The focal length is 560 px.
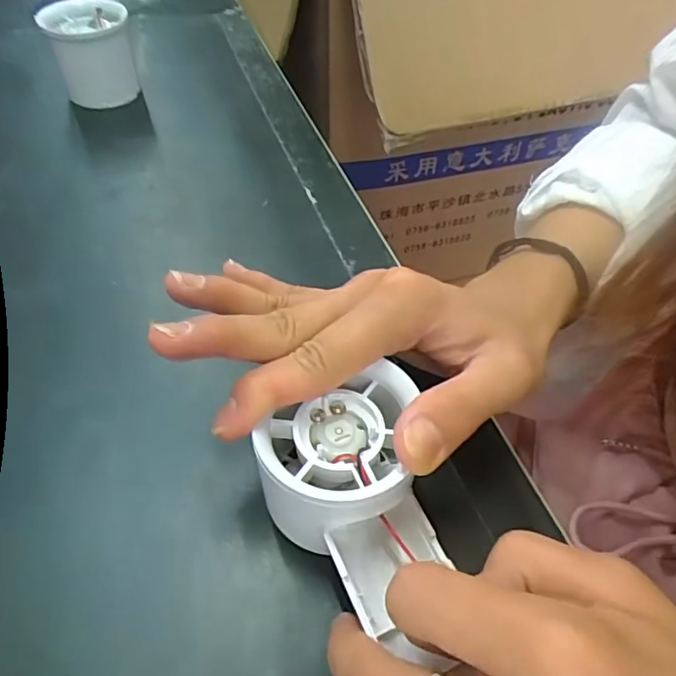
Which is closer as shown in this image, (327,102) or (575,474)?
(575,474)

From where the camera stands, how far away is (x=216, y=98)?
40.9 centimetres

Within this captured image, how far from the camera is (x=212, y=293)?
197 millimetres

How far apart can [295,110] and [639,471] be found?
314 millimetres

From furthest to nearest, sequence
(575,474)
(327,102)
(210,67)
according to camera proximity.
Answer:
(327,102)
(210,67)
(575,474)

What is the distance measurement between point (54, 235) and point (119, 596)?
0.812 ft

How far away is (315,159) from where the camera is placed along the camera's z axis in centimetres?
36.1

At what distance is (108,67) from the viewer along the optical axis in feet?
1.250

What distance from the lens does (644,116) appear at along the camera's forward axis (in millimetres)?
311

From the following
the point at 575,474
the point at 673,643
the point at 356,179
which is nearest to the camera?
the point at 673,643

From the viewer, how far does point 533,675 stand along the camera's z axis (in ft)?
0.378

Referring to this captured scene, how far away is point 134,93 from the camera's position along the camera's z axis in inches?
15.83

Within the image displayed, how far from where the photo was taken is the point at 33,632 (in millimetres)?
360

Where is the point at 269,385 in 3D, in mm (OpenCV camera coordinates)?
(-21, 15, 175)

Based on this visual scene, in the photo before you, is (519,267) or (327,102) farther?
(327,102)

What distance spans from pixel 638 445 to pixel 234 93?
0.356m

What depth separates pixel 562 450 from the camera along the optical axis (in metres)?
0.351

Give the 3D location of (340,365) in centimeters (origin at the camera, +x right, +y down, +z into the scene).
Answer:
(0.1, 0.9, 18.2)

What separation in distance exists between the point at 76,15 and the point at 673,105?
14.63 inches

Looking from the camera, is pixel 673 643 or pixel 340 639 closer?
pixel 673 643

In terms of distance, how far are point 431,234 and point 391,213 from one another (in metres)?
0.074

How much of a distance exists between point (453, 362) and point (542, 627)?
0.303ft

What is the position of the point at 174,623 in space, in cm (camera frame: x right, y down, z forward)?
(-11.3, 19.8, 39.3)
